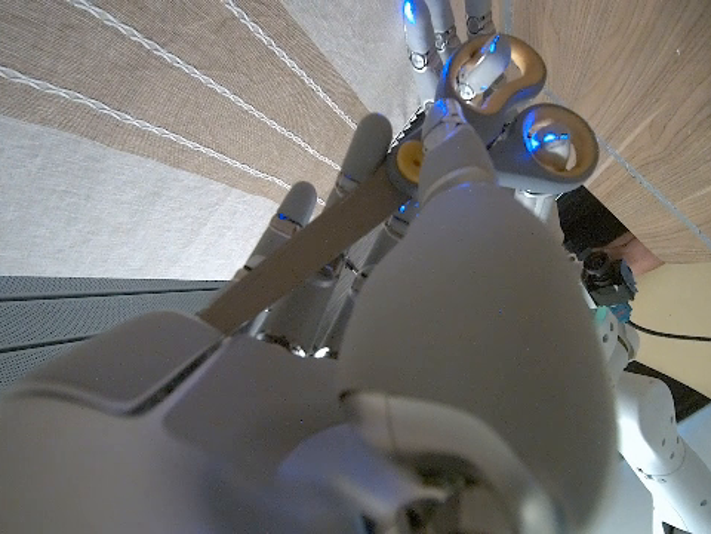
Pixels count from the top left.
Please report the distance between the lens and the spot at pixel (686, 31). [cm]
27.3 cm
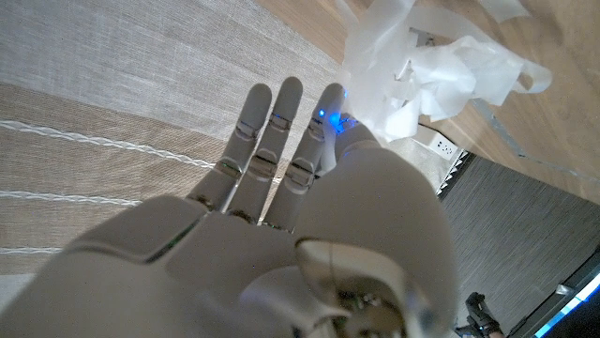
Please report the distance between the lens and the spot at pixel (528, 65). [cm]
15.8 cm
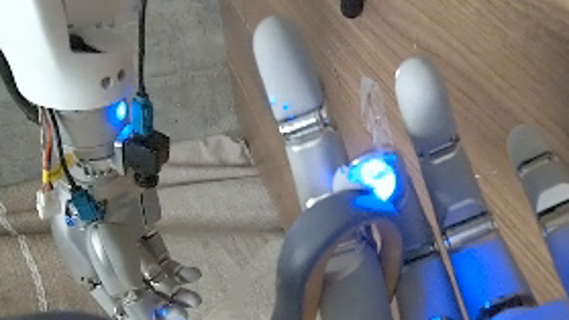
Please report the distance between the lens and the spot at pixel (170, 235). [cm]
94.5 cm
